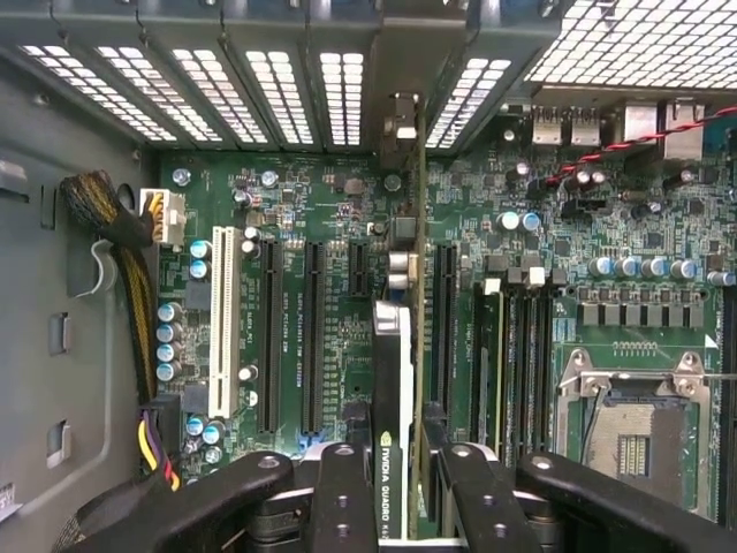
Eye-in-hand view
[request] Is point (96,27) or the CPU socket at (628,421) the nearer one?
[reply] It's point (96,27).
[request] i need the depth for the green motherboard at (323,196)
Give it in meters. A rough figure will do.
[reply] I'd say 0.22 m.
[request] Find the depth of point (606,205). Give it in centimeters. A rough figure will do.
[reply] The camera is 21 cm from point (606,205).
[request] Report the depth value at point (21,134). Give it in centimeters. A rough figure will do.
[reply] About 13 cm.
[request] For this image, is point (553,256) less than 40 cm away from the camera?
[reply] yes
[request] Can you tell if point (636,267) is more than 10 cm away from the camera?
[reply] yes
